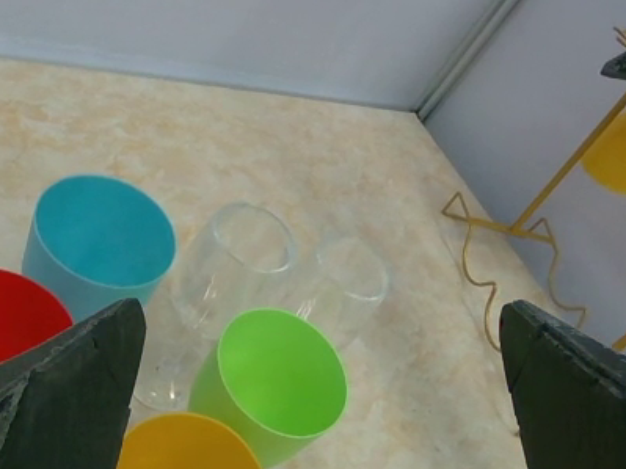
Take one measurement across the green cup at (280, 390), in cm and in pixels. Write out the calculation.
Real span ≈ 8.2 cm
Opposite edges: (218, 342), (328, 428)
Span in the image = √((328 - 218)² + (428 - 342)²) = 140 px
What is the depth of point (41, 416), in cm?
9.7
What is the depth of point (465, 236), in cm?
87.7
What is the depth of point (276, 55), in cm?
86.6
